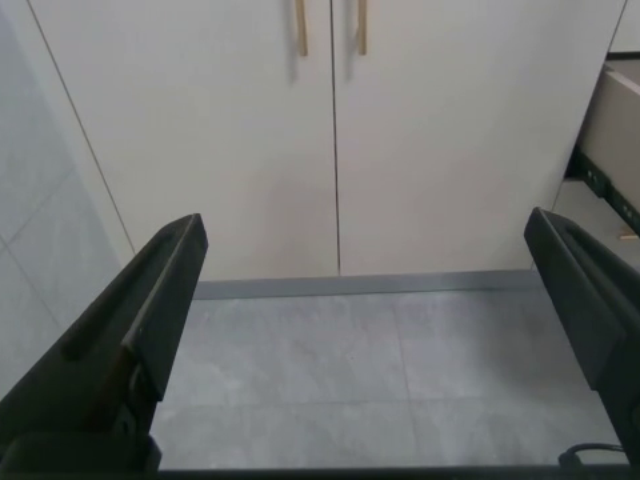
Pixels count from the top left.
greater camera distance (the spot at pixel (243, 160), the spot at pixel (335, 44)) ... The spot at pixel (243, 160).
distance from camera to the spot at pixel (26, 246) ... 58.1 centimeters.
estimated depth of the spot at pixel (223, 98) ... 62.6 centimeters.
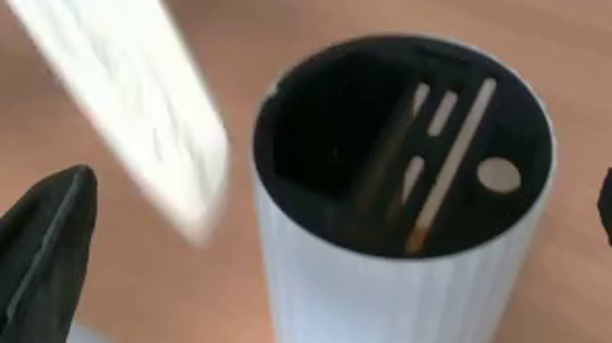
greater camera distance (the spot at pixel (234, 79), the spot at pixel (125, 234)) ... The spot at pixel (234, 79).
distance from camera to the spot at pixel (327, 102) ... 34.4 centimeters.
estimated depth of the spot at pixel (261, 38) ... 65.2 centimeters.
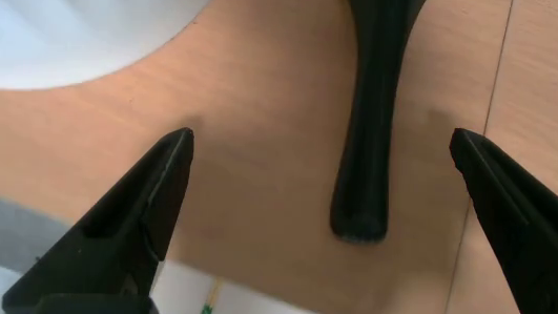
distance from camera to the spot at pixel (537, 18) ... 15.9 centimeters.
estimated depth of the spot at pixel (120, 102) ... 14.2 centimeters.
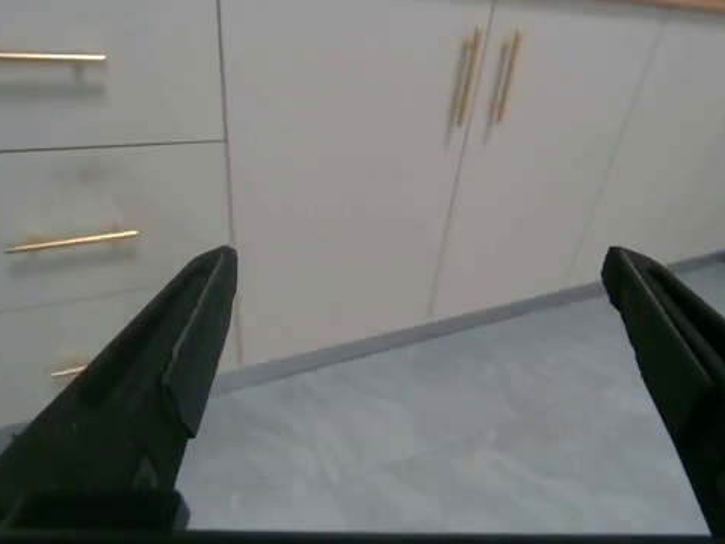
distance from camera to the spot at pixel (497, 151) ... 89.8 centimeters.
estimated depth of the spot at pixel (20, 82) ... 52.9 centimeters.
